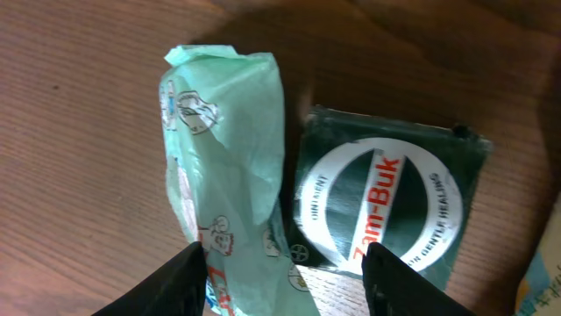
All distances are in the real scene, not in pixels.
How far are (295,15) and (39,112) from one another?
14.6 cm

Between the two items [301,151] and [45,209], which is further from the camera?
[45,209]

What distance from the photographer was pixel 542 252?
10.9 cm

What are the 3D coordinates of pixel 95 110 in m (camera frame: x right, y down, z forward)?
(-0.096, -0.025, 0.145)

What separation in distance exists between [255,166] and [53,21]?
5.03 inches

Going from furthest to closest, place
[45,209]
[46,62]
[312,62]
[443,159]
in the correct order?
[45,209] > [46,62] > [312,62] > [443,159]

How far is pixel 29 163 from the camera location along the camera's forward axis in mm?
164

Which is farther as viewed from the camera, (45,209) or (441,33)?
(45,209)

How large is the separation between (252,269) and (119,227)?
0.349 ft

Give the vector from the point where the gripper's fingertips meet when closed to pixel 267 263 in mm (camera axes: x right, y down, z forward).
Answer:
(-5, 4, 7)

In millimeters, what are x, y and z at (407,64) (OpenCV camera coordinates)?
(48, -36, 108)

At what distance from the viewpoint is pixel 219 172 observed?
0.090 meters

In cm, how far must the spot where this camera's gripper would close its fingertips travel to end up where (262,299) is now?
1.7

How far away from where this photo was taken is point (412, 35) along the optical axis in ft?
0.346

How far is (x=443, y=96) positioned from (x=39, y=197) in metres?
0.223

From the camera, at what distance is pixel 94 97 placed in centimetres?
14.2

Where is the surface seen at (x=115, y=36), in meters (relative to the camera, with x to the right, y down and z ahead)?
(-0.078, -0.057, 0.131)

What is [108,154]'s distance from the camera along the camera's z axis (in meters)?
0.150

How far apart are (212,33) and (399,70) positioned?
0.257 ft

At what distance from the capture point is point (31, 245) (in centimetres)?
18.3

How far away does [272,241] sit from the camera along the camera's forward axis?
10.6cm

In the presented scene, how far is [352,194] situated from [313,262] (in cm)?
3.3

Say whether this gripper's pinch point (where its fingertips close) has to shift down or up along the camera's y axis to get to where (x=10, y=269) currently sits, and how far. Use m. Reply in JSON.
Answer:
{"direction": "down", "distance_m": 0.042}

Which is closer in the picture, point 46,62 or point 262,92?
point 262,92

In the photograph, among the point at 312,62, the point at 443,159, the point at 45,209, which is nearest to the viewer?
the point at 443,159

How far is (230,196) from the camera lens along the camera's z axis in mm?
92

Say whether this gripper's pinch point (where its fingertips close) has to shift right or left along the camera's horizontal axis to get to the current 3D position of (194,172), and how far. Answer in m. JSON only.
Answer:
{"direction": "left", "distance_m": 0.027}
